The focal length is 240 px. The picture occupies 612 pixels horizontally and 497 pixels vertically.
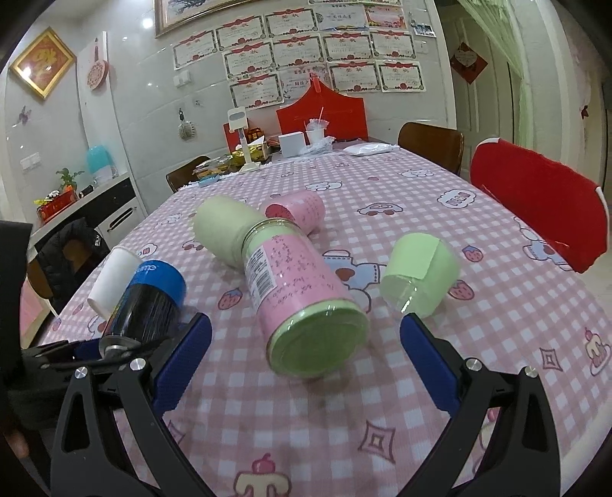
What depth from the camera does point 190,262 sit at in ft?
1.049

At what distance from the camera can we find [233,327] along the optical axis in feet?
0.673

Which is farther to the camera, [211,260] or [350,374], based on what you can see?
[211,260]

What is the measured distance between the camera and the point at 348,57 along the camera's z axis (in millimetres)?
938

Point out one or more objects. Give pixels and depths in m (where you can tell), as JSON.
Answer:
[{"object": "stand", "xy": [245, 145], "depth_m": 0.763}, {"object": "light green cup", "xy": [419, 279], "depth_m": 0.144}, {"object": "red-backed chair", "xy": [543, 222]}, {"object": "pink cup", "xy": [297, 210], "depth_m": 0.283}]

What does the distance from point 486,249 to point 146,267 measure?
14.70 inches

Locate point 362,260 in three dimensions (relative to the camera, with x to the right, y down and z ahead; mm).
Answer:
(63, 11, 254)

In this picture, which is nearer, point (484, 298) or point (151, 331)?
point (151, 331)

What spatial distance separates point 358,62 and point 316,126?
60.6cm

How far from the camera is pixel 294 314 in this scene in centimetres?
12.0

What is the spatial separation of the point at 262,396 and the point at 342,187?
1.320 ft

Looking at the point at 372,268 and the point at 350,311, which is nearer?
the point at 350,311

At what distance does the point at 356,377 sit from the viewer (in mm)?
145

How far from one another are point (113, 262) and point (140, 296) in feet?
0.446

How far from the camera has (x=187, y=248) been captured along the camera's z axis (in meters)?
0.359

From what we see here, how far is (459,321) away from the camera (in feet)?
0.521

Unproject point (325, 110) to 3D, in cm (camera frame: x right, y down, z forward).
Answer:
(9.3, -63.3, 93.9)
